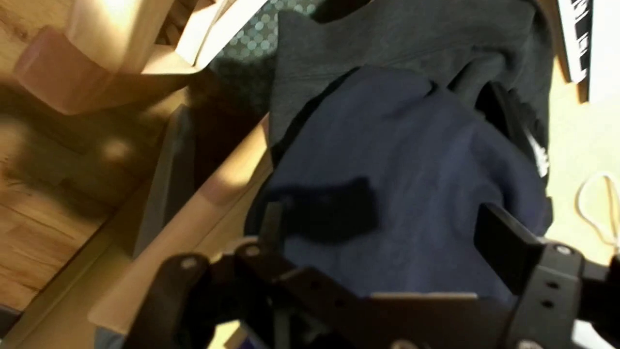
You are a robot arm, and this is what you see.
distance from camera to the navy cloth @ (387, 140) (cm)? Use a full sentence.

The navy cloth @ (387, 140) sits 25.3 cm from the camera.

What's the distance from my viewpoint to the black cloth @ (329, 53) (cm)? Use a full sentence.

From the viewpoint of this photo, the black cloth @ (329, 53) is 28.2 cm away.

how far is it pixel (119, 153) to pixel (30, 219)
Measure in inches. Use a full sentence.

The estimated distance from pixel (30, 219) to pixel (119, 153) is 12.5 in.

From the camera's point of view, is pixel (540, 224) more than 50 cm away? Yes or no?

no

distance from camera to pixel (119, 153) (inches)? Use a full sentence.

In this image, the depth of pixel (119, 153) is roughly 40.2 in.

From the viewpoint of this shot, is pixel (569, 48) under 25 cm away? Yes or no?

no

